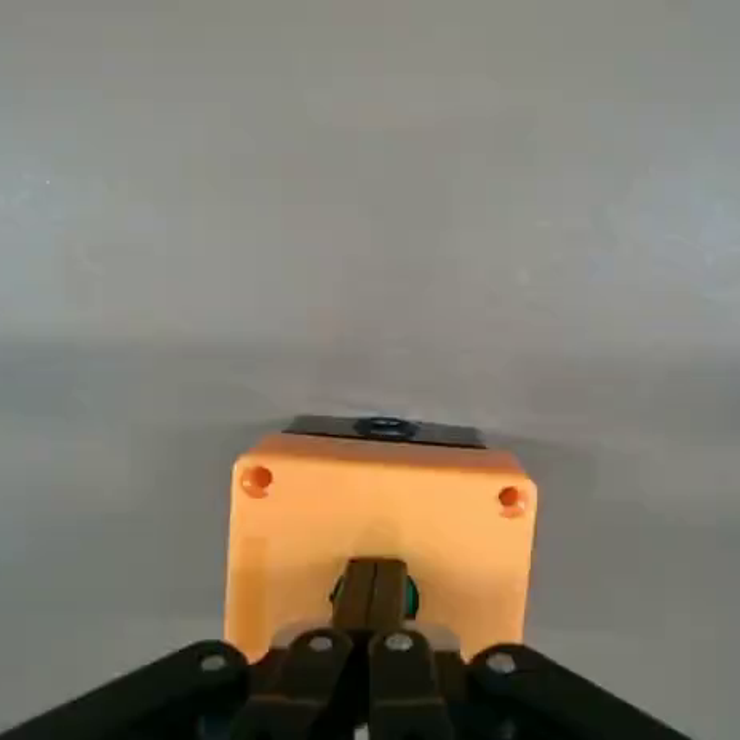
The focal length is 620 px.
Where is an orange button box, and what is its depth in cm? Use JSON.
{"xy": [377, 518], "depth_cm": 16.1}
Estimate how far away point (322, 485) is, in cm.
16.0
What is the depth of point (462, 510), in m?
0.162
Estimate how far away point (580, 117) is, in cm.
21.5
